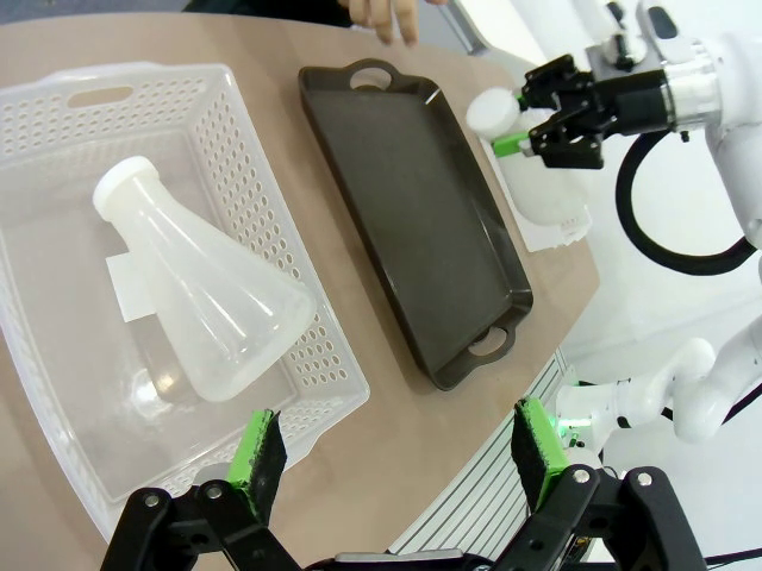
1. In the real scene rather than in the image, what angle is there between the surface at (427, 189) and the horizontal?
0°
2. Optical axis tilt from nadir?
46°
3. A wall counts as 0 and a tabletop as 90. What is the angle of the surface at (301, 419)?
4°
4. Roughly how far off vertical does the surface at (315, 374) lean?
7°
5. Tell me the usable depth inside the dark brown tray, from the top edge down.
2.4 cm
